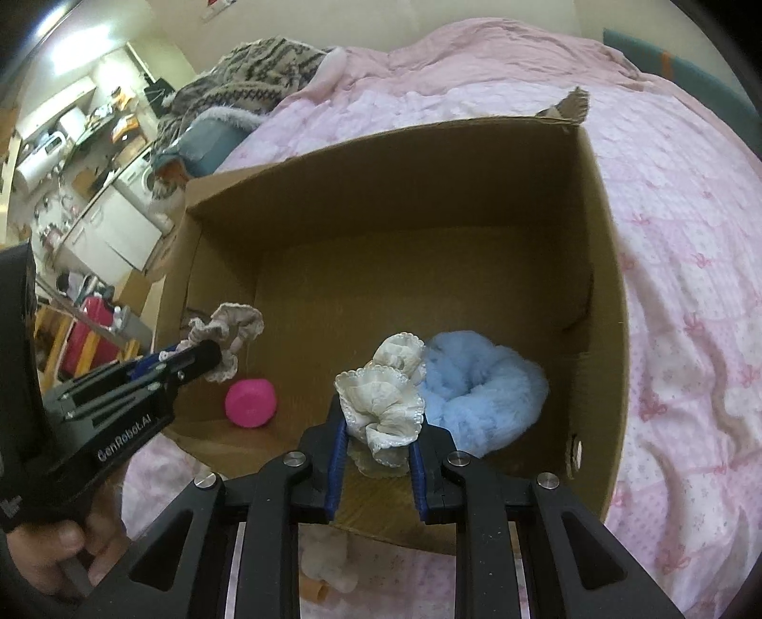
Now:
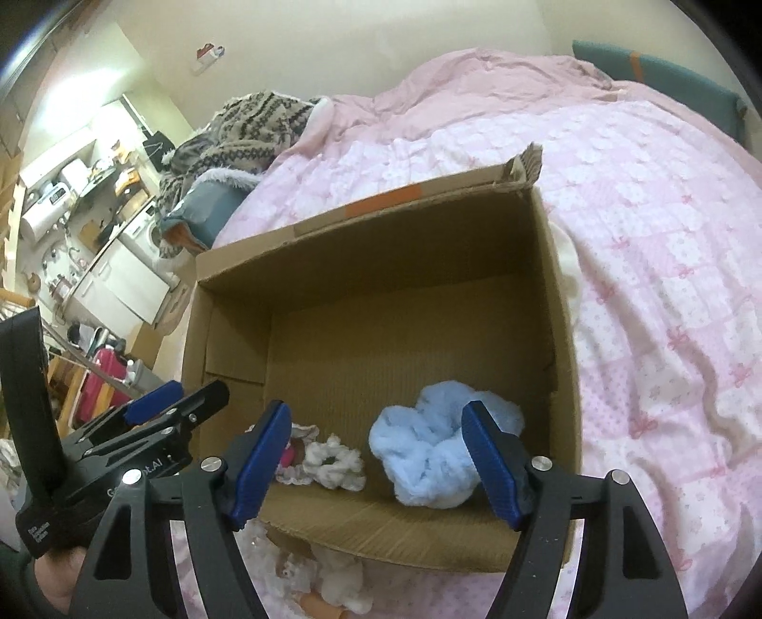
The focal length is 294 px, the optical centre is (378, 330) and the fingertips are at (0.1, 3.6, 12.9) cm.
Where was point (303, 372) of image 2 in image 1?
[294, 311]
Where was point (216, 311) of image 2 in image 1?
[203, 242]
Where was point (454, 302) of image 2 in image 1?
[470, 247]
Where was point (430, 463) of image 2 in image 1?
[445, 421]
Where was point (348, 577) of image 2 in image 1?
[330, 548]
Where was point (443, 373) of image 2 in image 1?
[453, 323]
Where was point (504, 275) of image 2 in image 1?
[526, 224]
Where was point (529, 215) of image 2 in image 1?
[573, 153]
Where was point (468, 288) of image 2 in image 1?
[486, 233]
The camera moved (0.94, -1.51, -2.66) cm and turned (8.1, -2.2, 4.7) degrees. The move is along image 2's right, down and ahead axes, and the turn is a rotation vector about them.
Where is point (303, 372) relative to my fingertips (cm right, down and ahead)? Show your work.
In image 1: (294, 311)
Lens distortion: small
Without the rotation = (294, 311) rotated by (-8.1, 2.2, -4.7) degrees = (306, 359)
Disparity in y = 359 - 372 = -13 px
Pixels from centre = 359 - 330 = 29 px
Depth = (focal length × move down - pixels from centre × move ahead) / disparity = (294 × (-1.51) - 29 × (-2.66)) / (-13) = (-443.94 - (-77.14)) / (-13) = -366.8 / (-13) = 28.2 cm
Right of the camera ≈ -7.4 cm
Down from the camera ≈ 4.1 cm
From the fingertips = (right, down, depth) - fingertips = (-7.4, 4.1, 28.2) - (0.1, 3.6, 12.9) = (-7.5, 0.5, 15.3) cm
If I closed now, would that point be between the fingertips? no
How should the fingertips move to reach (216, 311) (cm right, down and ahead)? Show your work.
In image 1: (203, 242)
Lens distortion: too large to triangulate
Estimated depth ≈ 25.4 cm
Right of the camera ≈ -15.8 cm
Down from the camera ≈ -1.8 cm
From the fingertips = (right, down, depth) - fingertips = (-15.8, -1.8, 25.4) - (0.1, 3.6, 12.9) = (-15.9, -5.4, 12.5) cm
If I closed now, would that point be between the fingertips? no
